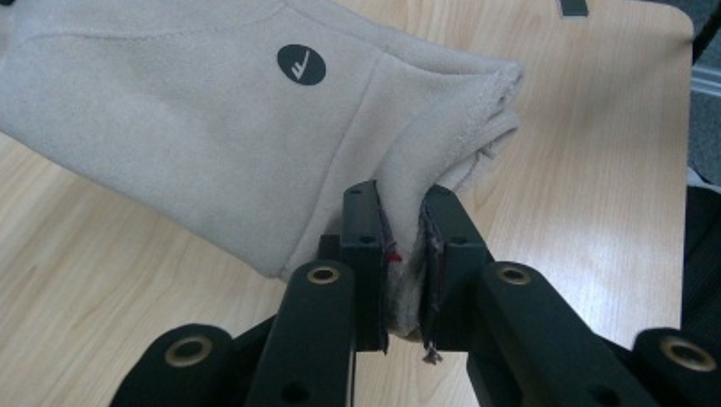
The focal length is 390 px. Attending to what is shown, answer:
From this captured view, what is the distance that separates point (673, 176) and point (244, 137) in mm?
286

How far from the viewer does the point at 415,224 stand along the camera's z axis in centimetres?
9.3

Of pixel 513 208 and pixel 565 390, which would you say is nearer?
pixel 565 390

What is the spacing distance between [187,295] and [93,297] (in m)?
0.068

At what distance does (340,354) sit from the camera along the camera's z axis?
0.053m

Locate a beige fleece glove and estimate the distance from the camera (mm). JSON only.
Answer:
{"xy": [203, 123], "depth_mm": 127}

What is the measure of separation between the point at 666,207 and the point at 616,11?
18.9 centimetres

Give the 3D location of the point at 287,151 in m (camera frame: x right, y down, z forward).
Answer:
(-0.024, -0.017, 0.129)

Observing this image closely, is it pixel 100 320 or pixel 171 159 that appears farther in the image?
pixel 100 320

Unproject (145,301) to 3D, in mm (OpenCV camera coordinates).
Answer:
(-145, 66, 258)

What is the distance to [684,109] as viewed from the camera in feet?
0.934

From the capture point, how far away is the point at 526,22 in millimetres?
339

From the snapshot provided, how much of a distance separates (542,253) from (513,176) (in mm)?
58

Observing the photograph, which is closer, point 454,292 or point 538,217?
point 454,292

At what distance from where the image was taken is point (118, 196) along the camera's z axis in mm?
298

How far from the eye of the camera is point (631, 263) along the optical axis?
240mm

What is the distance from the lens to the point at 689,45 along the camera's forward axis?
310 millimetres

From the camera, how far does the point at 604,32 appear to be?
1.066 feet

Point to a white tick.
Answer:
[301,64]
